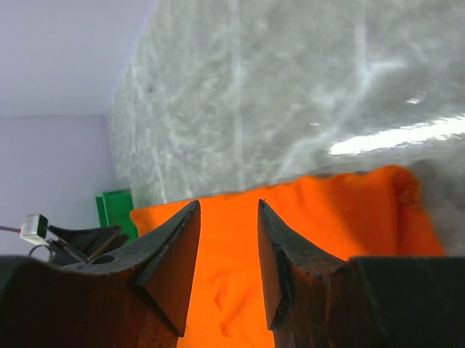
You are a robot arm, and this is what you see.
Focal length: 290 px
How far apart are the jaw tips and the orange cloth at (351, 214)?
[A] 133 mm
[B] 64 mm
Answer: B
